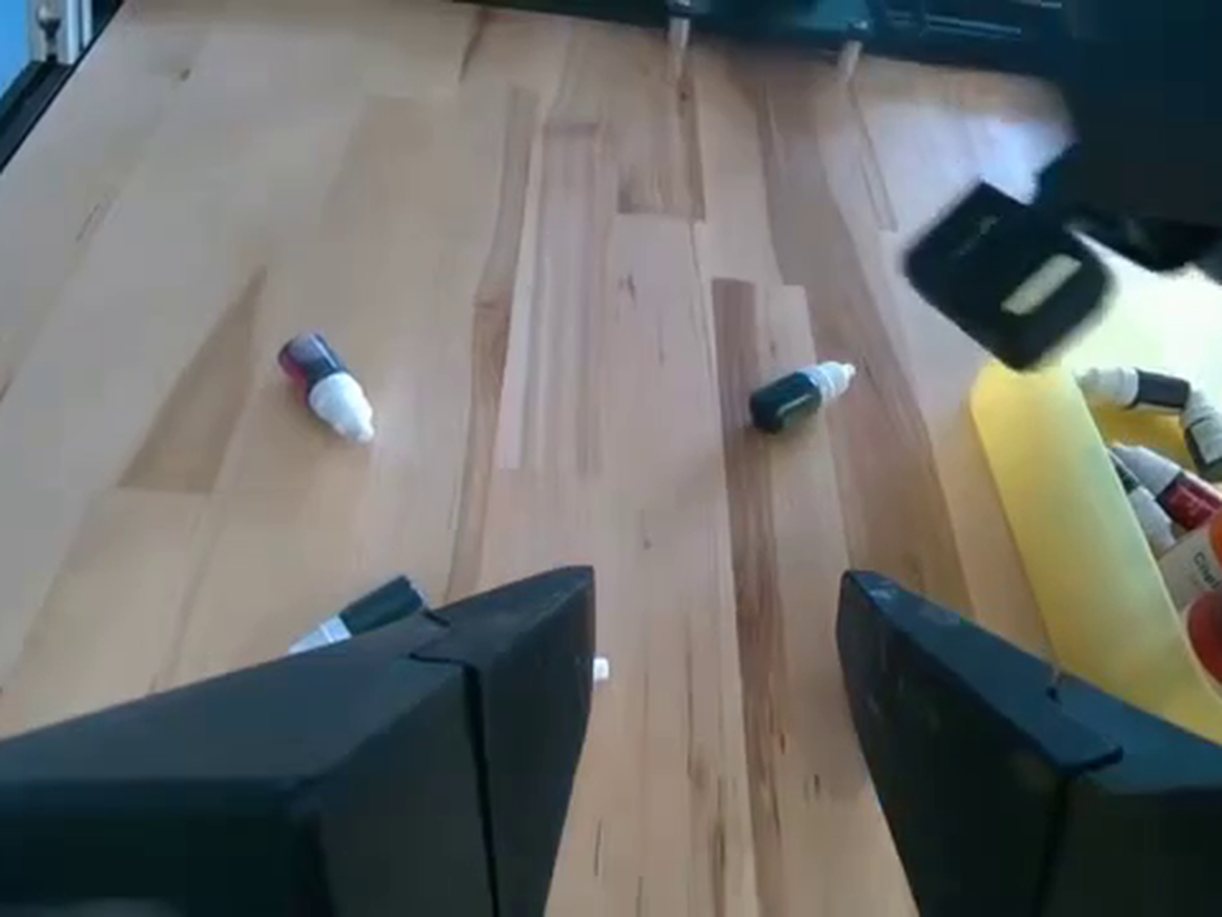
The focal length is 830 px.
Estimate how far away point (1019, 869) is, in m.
0.07
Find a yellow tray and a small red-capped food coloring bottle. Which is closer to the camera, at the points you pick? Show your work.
Yellow tray: pixel (1197, 332), depth: about 40.6 cm
Small red-capped food coloring bottle: pixel (337, 398), depth: about 29.5 cm
Comparison: 29.5 < 40.6
Closer: small red-capped food coloring bottle
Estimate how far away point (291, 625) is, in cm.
26.1
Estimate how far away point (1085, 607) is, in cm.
27.6
